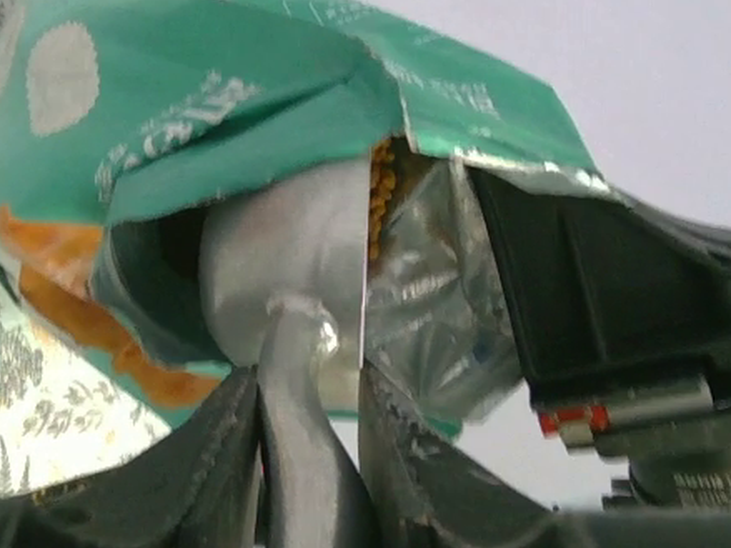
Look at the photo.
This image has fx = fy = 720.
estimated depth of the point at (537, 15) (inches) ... 36.1
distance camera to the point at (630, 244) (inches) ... 8.7
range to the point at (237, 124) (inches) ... 6.4
